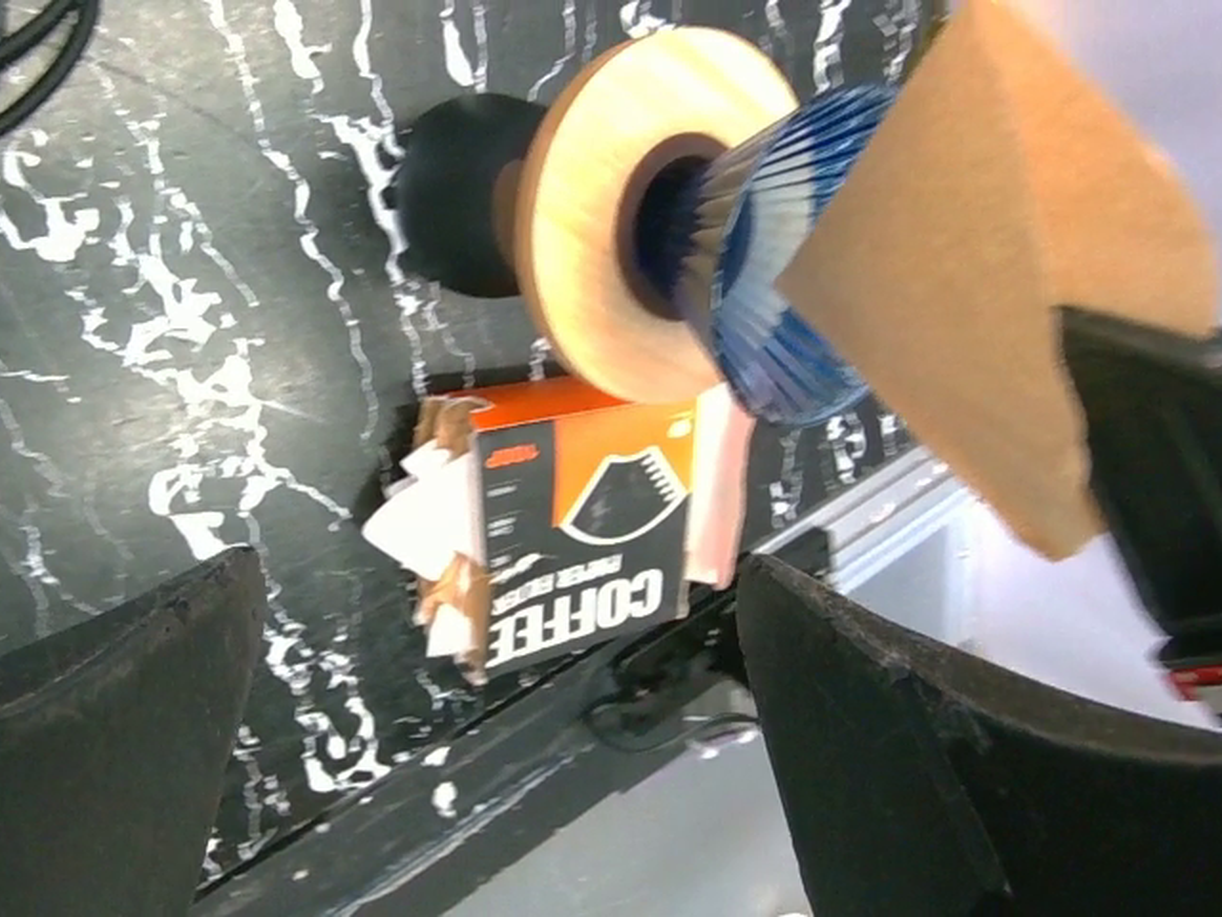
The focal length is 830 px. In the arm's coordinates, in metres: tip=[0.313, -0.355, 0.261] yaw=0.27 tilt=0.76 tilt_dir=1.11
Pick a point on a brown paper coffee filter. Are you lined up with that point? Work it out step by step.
Brown paper coffee filter: at (1011, 211)
Where the gripper would land, going straight down: (194, 346)
Gap right in the image ≈ 0.107 m
Gap up in the image ≈ 0.060 m
Image right, in the arm's axes = (cos(yaw), sin(yaw)) = (cos(0.27), sin(0.27)) = (0.964, 0.267)
Image up, in the arm's axes = (-sin(yaw), cos(yaw)) = (-0.267, 0.964)
Move = gap right * image right + gap up * image up = 0.107 * (0.964, 0.267) + 0.060 * (-0.267, 0.964) = (0.087, 0.086) m
Target = tip + move = (0.313, -0.355) + (0.087, 0.086) = (0.400, -0.269) m
Distance to move = sqrt(0.087^2 + 0.086^2) = 0.122 m
Lined up (within 0.02 m)? 0.122 >= 0.02, so no
